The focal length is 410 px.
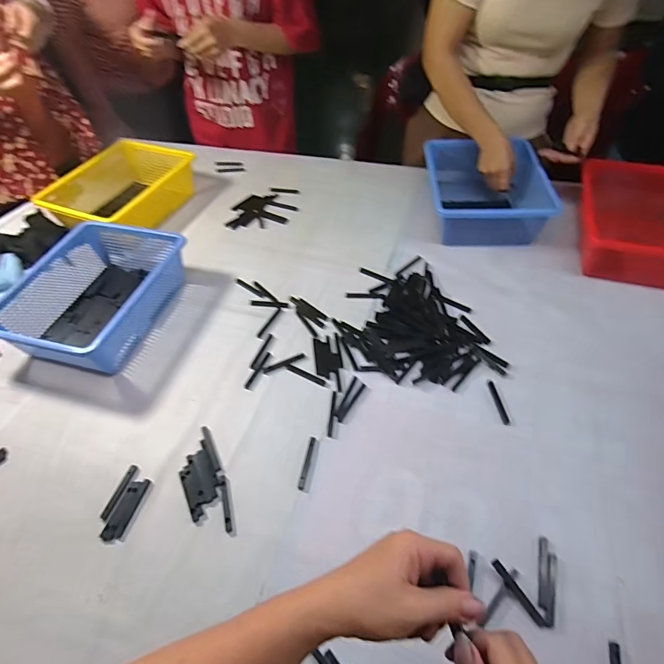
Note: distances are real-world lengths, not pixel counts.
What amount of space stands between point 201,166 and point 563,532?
47.24 inches

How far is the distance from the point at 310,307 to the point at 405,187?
51.5cm

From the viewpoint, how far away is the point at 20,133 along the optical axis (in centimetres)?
105.1

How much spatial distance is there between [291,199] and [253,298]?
1.213 feet

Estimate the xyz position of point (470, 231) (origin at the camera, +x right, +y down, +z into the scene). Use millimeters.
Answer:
(301, -219, 896)

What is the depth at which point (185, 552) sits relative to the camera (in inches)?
20.84

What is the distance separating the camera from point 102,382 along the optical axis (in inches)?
28.17

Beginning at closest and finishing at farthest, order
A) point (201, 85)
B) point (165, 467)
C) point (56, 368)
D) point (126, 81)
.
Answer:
1. point (165, 467)
2. point (56, 368)
3. point (201, 85)
4. point (126, 81)

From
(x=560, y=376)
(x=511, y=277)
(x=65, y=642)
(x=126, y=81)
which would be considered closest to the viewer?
(x=65, y=642)

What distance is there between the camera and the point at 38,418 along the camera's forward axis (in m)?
0.669

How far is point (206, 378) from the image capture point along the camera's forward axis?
71.0 centimetres

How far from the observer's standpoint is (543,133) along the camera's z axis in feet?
3.407

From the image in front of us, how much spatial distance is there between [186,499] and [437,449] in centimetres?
35.7

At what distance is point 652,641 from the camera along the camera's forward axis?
447 mm

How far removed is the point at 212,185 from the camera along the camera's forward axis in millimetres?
1133

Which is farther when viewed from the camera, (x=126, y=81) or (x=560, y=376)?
(x=126, y=81)

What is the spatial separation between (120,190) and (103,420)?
78.5cm

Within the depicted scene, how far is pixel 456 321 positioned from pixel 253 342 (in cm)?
37.0

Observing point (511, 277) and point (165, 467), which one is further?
point (511, 277)

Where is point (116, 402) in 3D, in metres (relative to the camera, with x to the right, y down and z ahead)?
(-0.357, 0.116, 0.686)

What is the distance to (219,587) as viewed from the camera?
19.83 inches

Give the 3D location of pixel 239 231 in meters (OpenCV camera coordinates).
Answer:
(-0.221, -0.241, 0.986)

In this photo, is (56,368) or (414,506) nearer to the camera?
(414,506)
